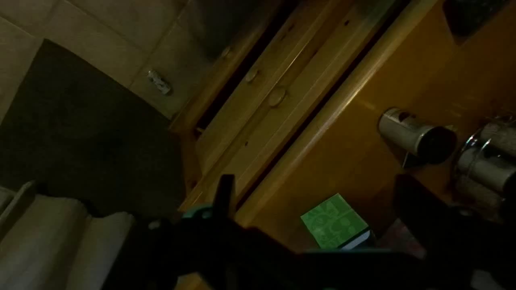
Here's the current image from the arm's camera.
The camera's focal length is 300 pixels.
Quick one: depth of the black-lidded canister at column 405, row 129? 37.2 cm.
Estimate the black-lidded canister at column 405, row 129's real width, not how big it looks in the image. 3.9 cm.
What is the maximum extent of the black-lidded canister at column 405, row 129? 10.0 cm.
